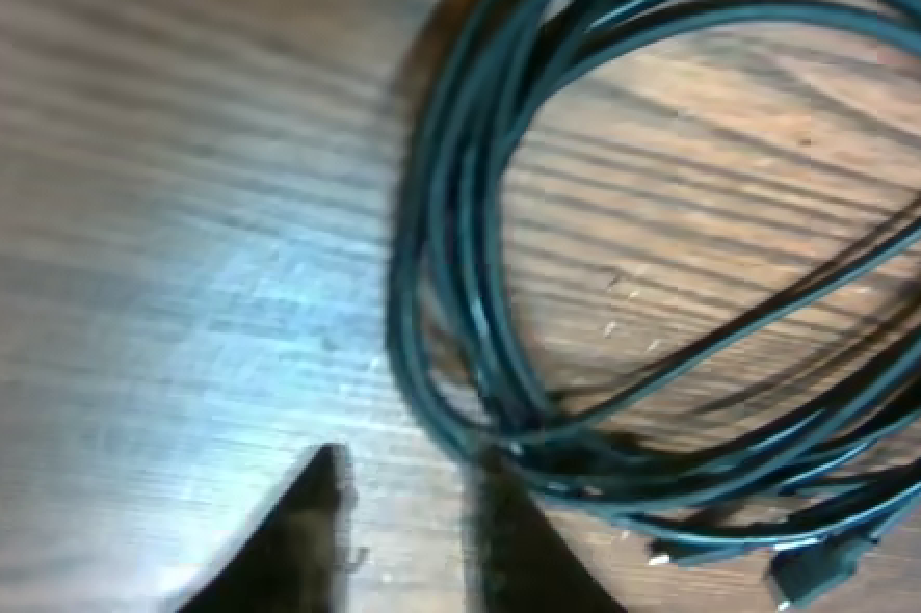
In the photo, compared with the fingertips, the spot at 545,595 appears lower.
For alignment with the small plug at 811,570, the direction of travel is right.
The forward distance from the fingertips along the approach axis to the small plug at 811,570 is 66 millimeters.
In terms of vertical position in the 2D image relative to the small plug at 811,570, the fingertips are further up.
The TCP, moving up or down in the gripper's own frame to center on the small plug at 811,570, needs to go 105 millimeters down.
